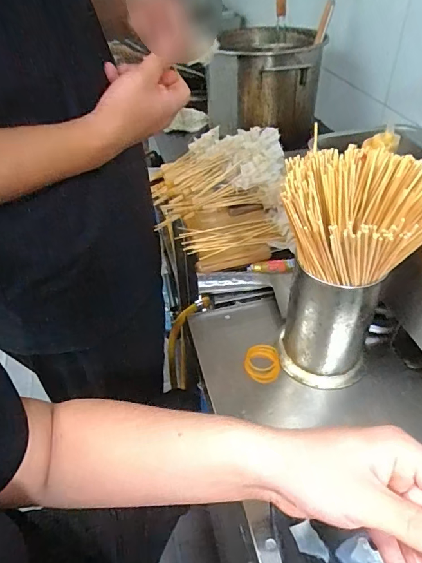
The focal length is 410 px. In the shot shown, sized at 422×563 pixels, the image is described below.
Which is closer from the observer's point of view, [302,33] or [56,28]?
[56,28]

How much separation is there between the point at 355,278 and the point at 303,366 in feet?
0.529

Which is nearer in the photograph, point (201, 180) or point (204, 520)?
point (201, 180)

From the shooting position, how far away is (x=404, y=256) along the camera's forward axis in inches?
14.38

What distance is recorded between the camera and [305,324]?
1.536 feet

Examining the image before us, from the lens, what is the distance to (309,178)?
1.244 ft

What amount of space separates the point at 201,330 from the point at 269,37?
89.4cm

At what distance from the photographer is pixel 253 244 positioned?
2.134ft

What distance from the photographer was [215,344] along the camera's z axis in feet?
1.819

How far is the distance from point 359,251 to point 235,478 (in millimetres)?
209

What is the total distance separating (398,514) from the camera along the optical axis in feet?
0.772

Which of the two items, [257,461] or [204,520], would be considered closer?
[257,461]

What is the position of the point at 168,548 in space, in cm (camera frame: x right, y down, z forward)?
(-10.4, 65.9, 101.4)

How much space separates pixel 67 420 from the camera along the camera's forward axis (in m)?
0.373

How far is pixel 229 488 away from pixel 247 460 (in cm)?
4.2

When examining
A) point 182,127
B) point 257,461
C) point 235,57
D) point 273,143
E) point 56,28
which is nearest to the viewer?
point 257,461

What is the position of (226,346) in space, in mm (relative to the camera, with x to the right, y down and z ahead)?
(20, 88, 552)

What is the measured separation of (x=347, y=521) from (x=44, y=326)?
0.439m

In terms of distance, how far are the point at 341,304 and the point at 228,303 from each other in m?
0.220

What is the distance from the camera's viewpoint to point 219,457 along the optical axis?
294mm

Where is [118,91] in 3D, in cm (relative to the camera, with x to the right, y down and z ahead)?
(-9.3, -19.1, 41.2)

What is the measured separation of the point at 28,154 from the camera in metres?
0.391

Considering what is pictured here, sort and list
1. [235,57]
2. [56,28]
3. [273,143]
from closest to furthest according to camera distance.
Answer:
[56,28] < [273,143] < [235,57]
